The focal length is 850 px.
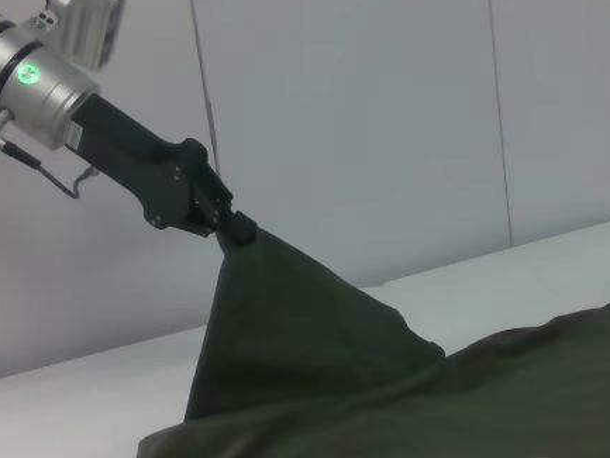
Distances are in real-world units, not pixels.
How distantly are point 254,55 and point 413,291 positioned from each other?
0.307 meters

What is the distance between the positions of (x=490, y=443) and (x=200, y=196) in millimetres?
274

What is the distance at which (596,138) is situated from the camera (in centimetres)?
115.9

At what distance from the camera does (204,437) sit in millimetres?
524

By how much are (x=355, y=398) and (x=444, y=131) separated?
0.550m

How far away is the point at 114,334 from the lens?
87.6cm

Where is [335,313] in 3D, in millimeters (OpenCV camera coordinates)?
(22, 61, 608)

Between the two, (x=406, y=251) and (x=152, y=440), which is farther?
(x=406, y=251)

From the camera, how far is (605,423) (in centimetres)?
48.7

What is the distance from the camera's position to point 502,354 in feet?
2.048

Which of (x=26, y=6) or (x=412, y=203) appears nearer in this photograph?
(x=26, y=6)

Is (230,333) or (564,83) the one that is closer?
(230,333)

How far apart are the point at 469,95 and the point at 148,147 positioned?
0.553 meters

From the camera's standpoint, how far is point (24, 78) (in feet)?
1.991

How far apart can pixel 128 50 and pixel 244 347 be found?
1.341 ft

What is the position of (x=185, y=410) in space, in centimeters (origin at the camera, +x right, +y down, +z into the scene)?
(-8.8, 13.5, 63.7)

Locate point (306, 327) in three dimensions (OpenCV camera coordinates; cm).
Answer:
(0.1, 6.9, 59.7)

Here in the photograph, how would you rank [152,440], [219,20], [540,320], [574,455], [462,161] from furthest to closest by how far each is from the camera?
[462,161], [219,20], [540,320], [152,440], [574,455]

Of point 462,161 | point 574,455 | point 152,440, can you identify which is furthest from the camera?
point 462,161

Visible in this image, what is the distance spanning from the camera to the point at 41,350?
845 mm

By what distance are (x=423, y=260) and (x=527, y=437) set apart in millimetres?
565

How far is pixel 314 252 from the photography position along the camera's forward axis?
0.973 meters

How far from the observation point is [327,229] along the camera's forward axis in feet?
3.211
